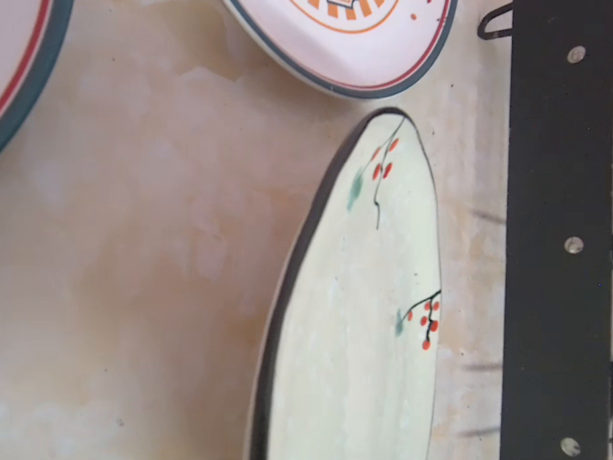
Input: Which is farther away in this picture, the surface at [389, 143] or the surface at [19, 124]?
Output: surface at [389, 143]
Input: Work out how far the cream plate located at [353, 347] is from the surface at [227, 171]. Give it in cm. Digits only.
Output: 8.1
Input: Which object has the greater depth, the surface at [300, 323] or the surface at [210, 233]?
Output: surface at [210, 233]
